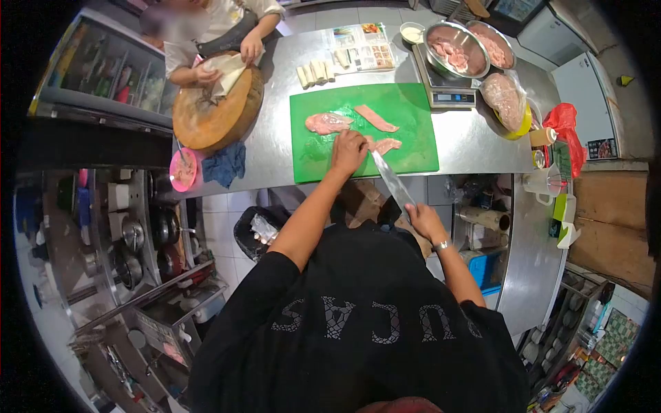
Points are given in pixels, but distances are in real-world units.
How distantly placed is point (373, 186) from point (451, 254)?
3.260ft

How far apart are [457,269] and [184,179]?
93.3 centimetres

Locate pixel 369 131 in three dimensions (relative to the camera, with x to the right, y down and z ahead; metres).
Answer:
(0.092, -0.225, 0.591)

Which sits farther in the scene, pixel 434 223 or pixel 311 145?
pixel 311 145

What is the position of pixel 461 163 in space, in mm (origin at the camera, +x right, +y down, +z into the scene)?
(381, -138, 565)

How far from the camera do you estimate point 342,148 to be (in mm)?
529

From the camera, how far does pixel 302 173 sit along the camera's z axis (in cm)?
61.8

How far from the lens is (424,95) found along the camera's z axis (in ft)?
1.833

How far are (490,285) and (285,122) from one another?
1.414 metres

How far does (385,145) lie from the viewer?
58.6cm

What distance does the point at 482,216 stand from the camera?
3.198ft

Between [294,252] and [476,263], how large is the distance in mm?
1147

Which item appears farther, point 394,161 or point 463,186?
point 463,186

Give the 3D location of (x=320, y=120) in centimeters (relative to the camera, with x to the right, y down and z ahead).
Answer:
(-5.0, -26.1, 59.1)

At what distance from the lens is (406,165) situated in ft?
1.912

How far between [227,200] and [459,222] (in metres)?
1.709

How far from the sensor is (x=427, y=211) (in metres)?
0.512

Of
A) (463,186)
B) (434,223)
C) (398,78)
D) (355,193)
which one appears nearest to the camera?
(434,223)

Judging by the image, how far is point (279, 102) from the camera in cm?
61.9

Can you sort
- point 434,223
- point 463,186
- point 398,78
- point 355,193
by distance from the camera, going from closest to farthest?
point 434,223
point 398,78
point 463,186
point 355,193

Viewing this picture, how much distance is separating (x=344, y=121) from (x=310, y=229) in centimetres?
34.7

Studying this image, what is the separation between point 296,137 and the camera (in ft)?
2.012
